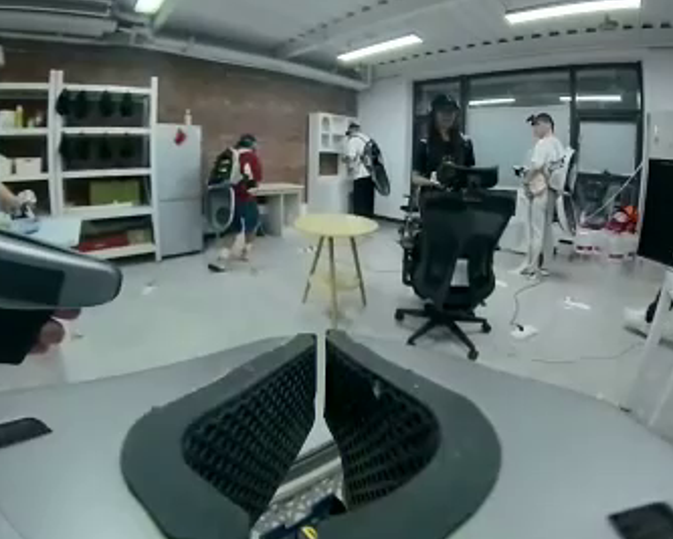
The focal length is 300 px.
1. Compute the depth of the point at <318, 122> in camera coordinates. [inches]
Somewhere near 175.4 inches.
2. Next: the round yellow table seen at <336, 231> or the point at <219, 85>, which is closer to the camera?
The nearer one is the round yellow table seen at <336, 231>.
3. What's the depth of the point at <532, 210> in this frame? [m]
It's roughly 2.755 metres from the lens.
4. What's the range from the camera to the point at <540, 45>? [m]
About 2.898 metres.
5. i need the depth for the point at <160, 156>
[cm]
The depth is 274.9 centimetres.
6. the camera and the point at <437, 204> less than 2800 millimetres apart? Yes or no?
Yes.
